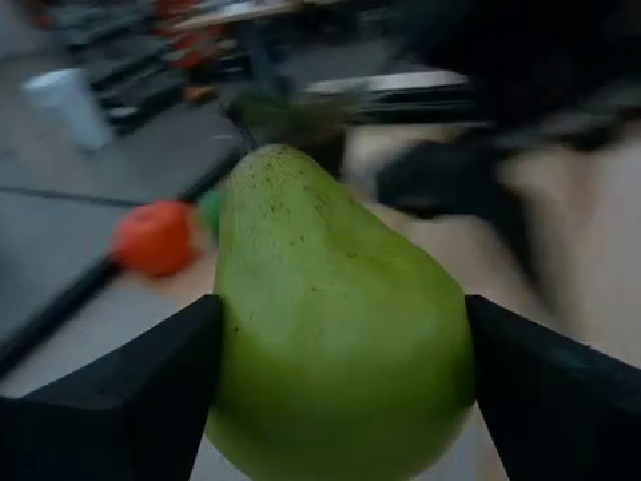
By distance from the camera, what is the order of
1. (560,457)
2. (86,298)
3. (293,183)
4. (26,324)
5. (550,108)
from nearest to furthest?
(560,457), (293,183), (550,108), (26,324), (86,298)

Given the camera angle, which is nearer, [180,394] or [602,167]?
[180,394]

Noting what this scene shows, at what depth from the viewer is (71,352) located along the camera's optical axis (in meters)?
0.36

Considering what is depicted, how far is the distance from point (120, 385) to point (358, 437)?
0.153ft

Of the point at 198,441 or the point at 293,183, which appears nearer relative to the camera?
the point at 198,441

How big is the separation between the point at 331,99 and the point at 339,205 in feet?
1.19

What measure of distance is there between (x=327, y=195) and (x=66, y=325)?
0.39m

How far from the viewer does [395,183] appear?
0.20 m

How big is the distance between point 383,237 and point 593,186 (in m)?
0.35

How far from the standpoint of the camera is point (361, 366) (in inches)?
3.28

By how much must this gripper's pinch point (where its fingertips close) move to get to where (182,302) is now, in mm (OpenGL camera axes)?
(-131, -35, -273)

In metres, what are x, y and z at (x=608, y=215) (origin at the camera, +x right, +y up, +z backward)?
(0.225, 0.019, -0.344)

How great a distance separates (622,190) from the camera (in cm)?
36.4

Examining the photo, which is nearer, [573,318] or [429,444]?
[429,444]

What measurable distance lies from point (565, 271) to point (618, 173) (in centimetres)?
14.1

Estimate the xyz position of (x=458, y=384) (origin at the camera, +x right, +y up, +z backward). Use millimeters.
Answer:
(28, -30, -90)

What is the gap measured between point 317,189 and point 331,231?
1.4cm

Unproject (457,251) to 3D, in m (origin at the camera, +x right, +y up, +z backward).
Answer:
(0.110, -0.009, -0.352)

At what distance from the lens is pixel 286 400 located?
0.08 m

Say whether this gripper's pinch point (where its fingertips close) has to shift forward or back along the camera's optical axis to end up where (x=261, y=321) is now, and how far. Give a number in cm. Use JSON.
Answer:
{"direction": "back", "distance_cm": 2.0}

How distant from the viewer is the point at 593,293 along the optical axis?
0.946 feet

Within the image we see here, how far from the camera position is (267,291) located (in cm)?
9.2

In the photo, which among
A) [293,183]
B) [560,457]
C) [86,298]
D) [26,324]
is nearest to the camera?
[560,457]

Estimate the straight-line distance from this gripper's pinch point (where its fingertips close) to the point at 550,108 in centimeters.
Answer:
12.2

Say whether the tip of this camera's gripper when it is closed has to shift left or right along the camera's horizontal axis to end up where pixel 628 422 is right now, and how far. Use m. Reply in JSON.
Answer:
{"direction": "right", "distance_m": 0.034}

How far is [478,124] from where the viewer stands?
18.6 cm

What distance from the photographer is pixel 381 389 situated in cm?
8.3
